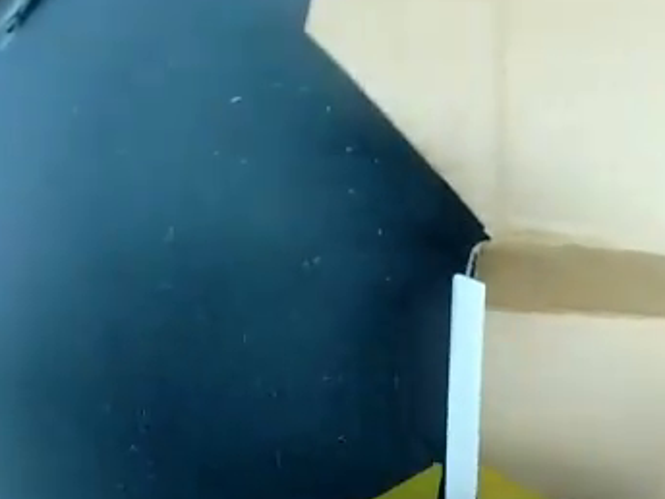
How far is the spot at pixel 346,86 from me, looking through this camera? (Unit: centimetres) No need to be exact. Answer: 13 cm.
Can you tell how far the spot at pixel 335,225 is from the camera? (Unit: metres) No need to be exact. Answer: 0.12 m.
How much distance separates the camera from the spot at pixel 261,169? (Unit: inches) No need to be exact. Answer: 5 in.
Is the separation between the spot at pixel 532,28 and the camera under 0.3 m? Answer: Yes.
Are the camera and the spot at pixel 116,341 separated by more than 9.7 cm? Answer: Yes.
